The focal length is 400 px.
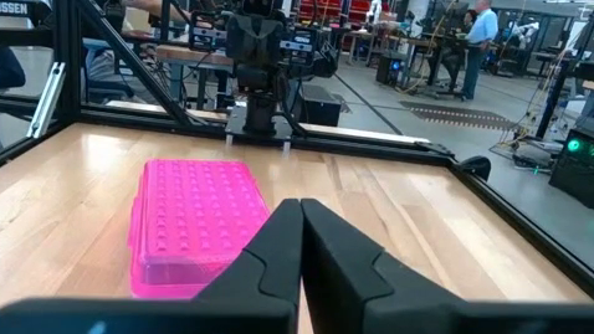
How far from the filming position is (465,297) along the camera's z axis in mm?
419

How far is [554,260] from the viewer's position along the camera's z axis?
1.679ft

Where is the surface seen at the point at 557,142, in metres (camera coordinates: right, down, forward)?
(2.266, -0.222, 3.708)

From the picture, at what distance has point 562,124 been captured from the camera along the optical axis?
3.820 m

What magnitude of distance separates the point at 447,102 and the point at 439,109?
460 mm

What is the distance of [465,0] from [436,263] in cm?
532.3

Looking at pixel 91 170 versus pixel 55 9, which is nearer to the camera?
pixel 91 170

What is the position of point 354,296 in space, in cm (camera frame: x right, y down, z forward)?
(0.9, 2.0, 6.3)

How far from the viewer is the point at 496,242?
537 millimetres

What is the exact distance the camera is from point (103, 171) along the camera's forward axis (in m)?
0.537

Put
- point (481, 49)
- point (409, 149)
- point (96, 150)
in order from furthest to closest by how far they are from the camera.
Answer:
point (481, 49), point (409, 149), point (96, 150)

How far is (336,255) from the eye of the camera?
0.243 feet

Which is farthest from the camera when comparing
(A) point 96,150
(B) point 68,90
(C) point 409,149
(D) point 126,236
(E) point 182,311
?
(C) point 409,149

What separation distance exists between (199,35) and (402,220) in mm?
398

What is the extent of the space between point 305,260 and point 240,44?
1.677 ft

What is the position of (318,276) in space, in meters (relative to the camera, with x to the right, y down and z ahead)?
(0.004, 0.022, 0.082)

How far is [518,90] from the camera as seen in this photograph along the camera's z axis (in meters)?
5.010

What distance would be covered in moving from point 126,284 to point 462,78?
5317mm

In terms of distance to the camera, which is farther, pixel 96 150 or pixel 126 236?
pixel 96 150

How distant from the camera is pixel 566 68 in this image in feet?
11.236

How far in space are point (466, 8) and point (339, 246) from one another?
5334 millimetres

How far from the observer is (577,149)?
10.316ft

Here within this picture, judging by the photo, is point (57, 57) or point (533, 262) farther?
point (57, 57)
